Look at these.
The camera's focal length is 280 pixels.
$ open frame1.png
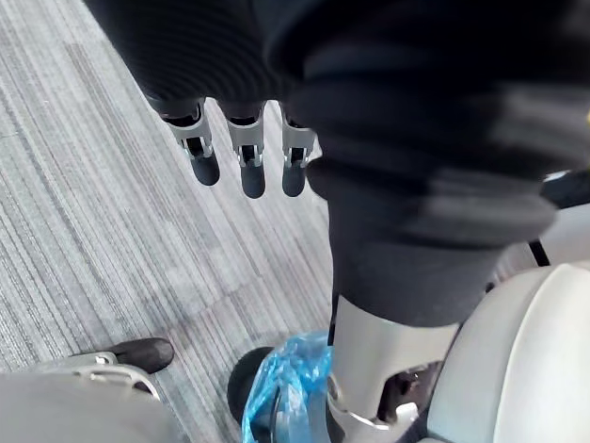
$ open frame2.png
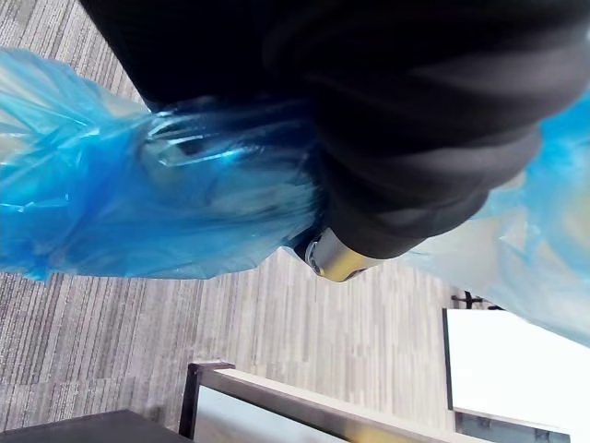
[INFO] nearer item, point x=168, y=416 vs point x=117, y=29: point x=117, y=29
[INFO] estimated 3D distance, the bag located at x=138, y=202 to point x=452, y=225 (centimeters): 10.2
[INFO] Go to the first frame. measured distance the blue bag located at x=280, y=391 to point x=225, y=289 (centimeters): 29.8
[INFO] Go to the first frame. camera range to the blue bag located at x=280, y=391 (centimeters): 36.5
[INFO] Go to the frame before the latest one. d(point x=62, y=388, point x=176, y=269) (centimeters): 38.6
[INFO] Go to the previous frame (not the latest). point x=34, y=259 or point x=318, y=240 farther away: point x=318, y=240
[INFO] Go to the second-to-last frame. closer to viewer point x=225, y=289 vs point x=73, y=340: point x=73, y=340
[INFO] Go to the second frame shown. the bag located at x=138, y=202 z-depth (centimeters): 10.0
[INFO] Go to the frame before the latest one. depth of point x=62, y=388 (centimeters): 21.0
